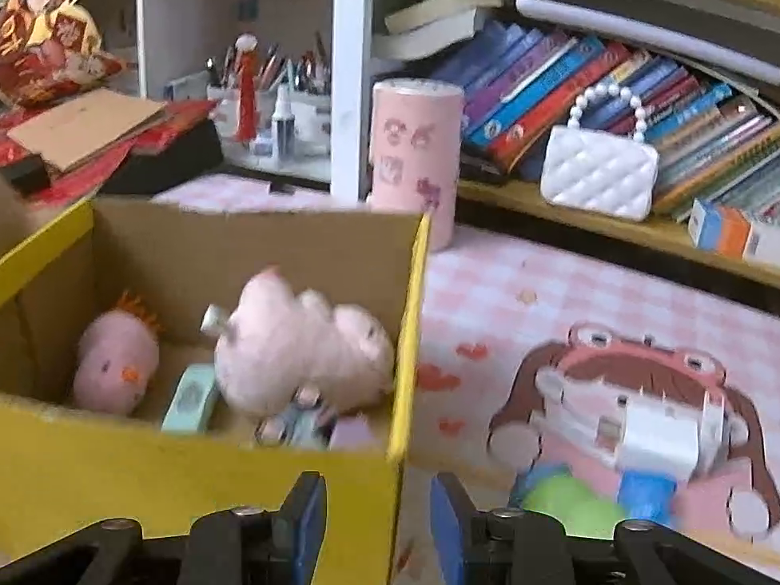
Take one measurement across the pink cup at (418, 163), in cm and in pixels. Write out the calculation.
Real size ≈ 8.8 cm
Edge pixels: (369, 160), (458, 167)
Size in the image = √((458 - 369)² + (167 - 160)²) = 89 px
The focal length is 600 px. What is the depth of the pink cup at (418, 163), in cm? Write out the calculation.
Depth = focal length · real size / size in the image = 600 · 8.8 / 89 = 59.3 cm
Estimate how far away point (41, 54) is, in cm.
80.8
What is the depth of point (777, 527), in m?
0.31
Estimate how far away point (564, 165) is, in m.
0.61
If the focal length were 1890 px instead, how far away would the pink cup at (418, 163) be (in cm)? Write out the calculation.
Depth = focal length · real size / size in the image = 1890 · 8.8 / 89 = 186.9 cm
